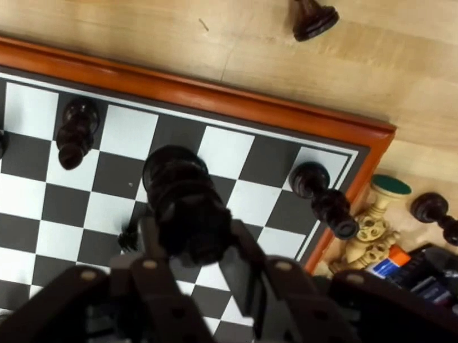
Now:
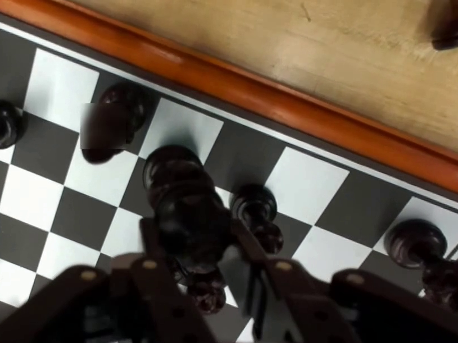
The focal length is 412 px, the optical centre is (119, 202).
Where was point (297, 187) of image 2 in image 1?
[220, 154]
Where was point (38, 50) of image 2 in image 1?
[8, 84]
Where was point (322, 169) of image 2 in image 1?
[235, 138]
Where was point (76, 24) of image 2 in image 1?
[34, 60]
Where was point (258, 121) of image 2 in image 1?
[183, 110]
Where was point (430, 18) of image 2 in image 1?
[291, 17]
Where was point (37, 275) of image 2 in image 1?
[36, 255]
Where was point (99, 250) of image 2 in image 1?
[82, 227]
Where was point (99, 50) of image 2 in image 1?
[55, 76]
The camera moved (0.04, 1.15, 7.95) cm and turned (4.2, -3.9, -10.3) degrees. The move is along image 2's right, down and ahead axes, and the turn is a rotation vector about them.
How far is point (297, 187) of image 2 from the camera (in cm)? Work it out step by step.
Match in image 1: (220, 154)
Lens distortion: small
Corrected for the turn = (220, 154) rotated by (-4.2, 3.9, 10.3) degrees = (254, 205)
Parallax in x = 254 - 297 = -43 px
Pixels from centre = 254 - 119 = 135 px
Depth = (focal length × move right - pixels from centre × move ahead) / parallax = (412 × 0.04 - 135 × 7.95) / (-43) = (16.48 - 1073.25) / (-43) = -1056.77 / (-43) = 24.6 cm
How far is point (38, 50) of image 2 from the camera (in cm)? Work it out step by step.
Match in image 1: (8, 84)
Lens distortion: small
Corrected for the turn = (8, 84) rotated by (-4.2, 3.9, 10.3) degrees = (59, 103)
Parallax in y = 103 - 50 = 53 px
Pixels from centre = 103 - 202 = -99 px
Depth = (focal length × move down - pixels from centre × move ahead) / parallax = (412 × 1.15 - (-99) × 7.95) / 53 = (473.8 - (-787.05)) / 53 = 1260.85 / 53 = 23.8 cm
